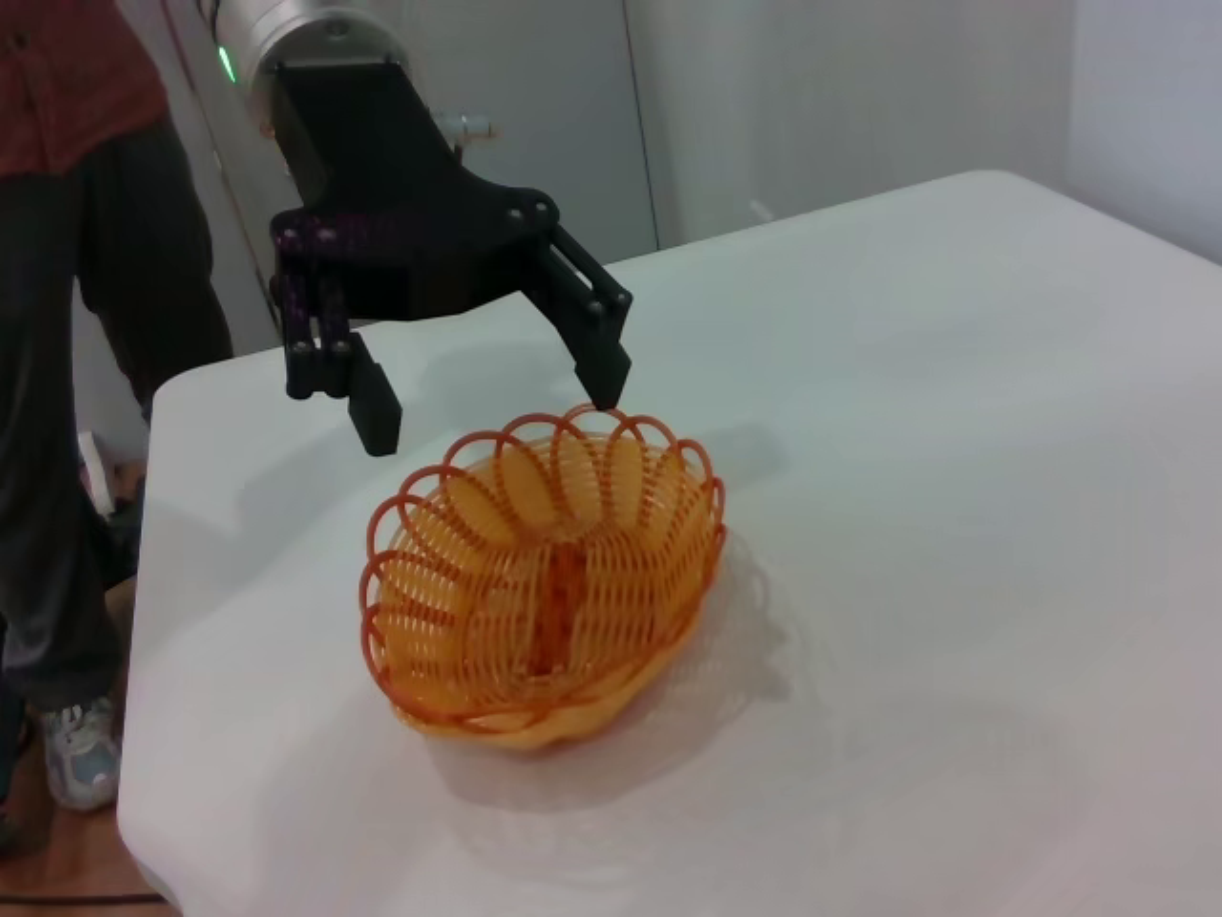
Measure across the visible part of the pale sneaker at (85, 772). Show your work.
Actual span ≈ 13.8 cm
Edge pixels: (73, 705), (93, 810)
Apparent span = √((93 − 73)² + (810 − 705)²) = 107 px
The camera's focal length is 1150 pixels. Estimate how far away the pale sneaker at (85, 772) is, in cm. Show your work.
Distance = focal length × actual span ÷ apparent span = 1150 × 13.8 ÷ 107 = 148.3 cm
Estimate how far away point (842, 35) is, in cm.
110.6
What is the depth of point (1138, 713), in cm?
40.6
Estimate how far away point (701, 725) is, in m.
0.423
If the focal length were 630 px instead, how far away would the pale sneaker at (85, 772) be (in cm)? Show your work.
Distance = focal length × actual span ÷ apparent span = 630 × 13.8 ÷ 107 = 81.3 cm
